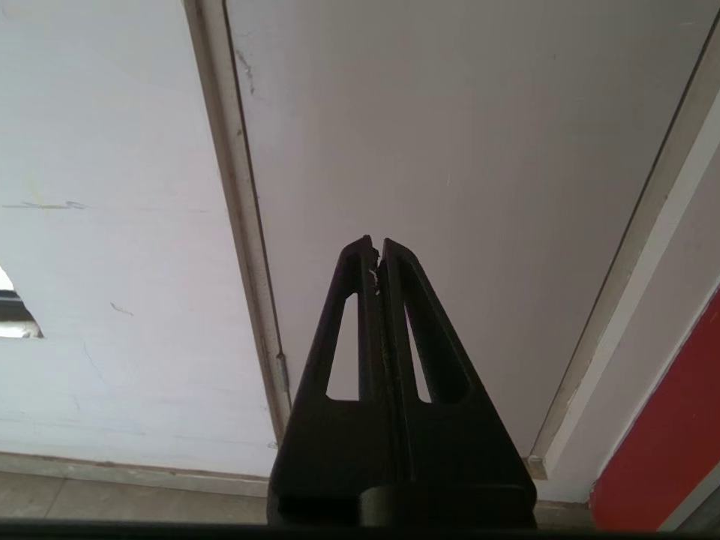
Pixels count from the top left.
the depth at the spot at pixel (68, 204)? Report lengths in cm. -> I'd estimate 65.0 cm.
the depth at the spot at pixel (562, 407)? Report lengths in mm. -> Roughly 813 mm.
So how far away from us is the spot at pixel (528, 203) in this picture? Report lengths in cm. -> 60.5 cm, roughly.
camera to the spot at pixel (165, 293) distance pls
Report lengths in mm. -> 740 mm or so.
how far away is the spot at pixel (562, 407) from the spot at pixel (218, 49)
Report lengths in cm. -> Roughly 73.2 cm in a straight line.
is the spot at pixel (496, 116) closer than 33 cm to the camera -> no
